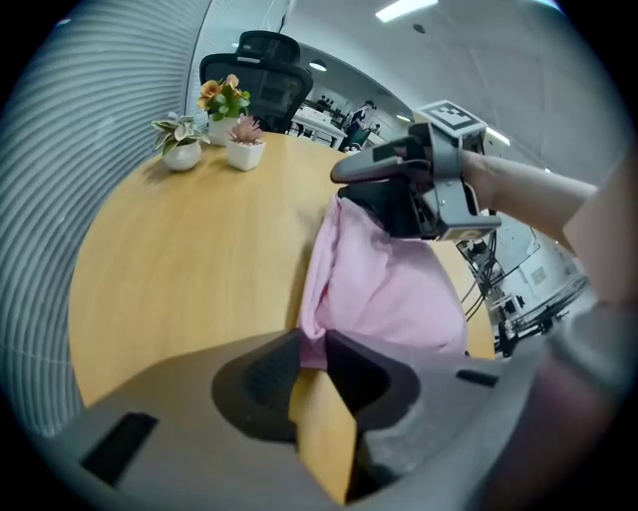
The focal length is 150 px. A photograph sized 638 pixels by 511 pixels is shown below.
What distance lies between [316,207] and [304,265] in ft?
0.389

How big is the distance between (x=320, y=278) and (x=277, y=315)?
1.94 inches

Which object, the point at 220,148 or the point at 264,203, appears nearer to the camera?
the point at 264,203

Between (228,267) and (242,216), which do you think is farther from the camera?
(242,216)

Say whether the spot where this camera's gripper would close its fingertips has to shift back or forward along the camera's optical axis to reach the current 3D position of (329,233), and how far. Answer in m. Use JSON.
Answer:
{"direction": "forward", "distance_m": 0.047}

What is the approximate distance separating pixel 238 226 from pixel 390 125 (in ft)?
19.489

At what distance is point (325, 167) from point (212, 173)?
290 mm

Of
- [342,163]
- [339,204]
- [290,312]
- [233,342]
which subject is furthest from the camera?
[339,204]

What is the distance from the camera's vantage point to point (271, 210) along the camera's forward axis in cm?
19.1

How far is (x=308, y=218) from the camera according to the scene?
210mm

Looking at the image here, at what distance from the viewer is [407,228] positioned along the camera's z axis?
16.3cm

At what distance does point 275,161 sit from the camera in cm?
29.0

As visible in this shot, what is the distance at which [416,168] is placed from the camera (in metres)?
0.120

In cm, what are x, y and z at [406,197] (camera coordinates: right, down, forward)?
(10.5, -6.9, 15.3)

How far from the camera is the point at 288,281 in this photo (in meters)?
0.140

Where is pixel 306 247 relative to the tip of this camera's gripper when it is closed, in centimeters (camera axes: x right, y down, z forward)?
(-2.0, -6.4, 6.4)

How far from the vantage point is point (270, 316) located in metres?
0.115

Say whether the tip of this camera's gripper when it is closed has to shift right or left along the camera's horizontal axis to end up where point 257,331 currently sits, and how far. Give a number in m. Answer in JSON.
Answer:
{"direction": "left", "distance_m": 0.053}

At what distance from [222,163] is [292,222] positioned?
0.608 ft

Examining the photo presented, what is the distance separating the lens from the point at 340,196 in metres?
0.205

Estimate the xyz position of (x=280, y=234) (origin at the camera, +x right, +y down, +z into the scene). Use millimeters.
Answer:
(-42, -26, 172)

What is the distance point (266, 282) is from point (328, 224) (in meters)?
0.088

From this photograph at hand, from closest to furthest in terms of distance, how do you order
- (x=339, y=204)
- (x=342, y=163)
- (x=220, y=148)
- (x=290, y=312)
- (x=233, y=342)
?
(x=233, y=342) → (x=290, y=312) → (x=342, y=163) → (x=339, y=204) → (x=220, y=148)

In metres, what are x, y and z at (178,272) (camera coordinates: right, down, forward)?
(-0.118, 0.015, 0.102)

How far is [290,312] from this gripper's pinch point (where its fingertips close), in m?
0.033

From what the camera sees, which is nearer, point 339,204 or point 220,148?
point 339,204

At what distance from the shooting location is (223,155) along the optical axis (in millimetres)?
236
